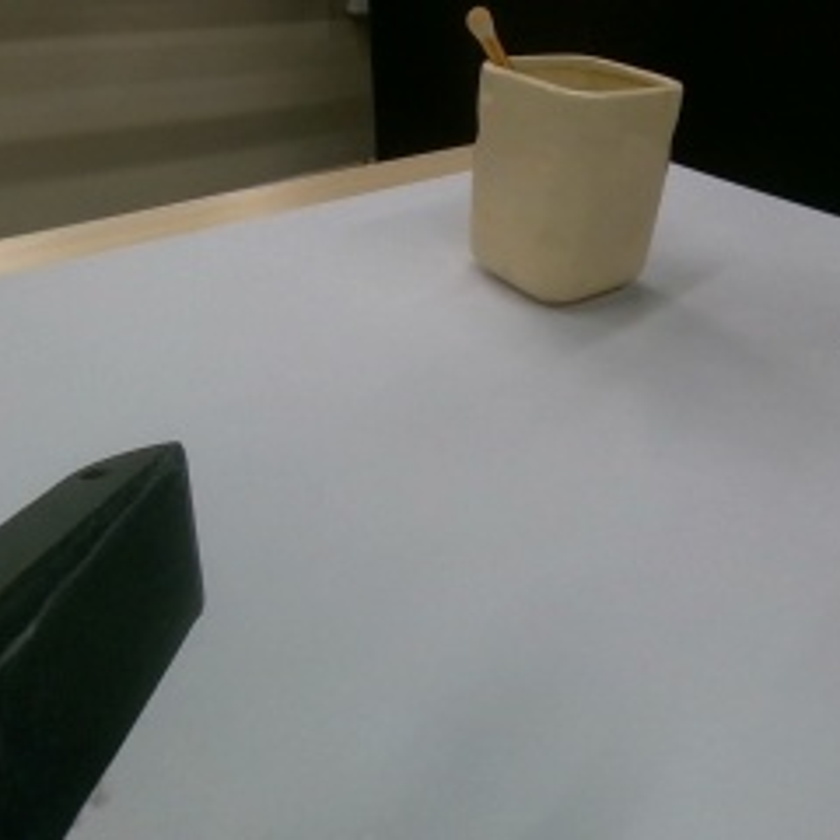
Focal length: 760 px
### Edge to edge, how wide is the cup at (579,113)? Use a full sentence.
The span of the cup at (579,113) from edge to edge is 0.101 m.

